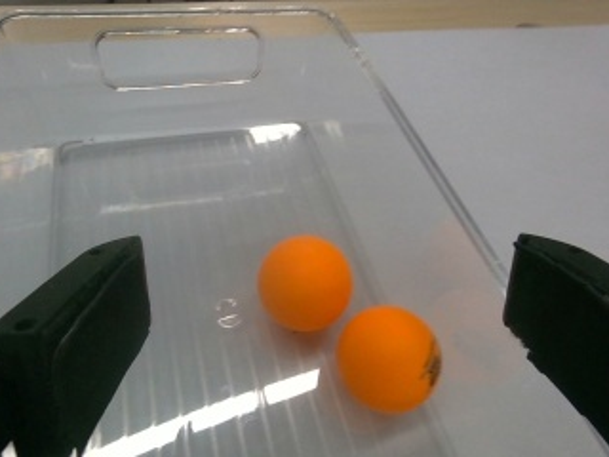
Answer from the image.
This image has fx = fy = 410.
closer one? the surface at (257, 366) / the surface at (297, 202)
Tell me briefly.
The nearer one is the surface at (257, 366).
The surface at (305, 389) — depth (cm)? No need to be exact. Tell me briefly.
It's roughly 18 centimeters from the lens.
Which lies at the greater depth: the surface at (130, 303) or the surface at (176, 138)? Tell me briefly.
The more distant is the surface at (176, 138).
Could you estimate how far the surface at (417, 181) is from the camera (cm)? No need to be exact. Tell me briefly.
Roughly 16 centimeters from the viewpoint.
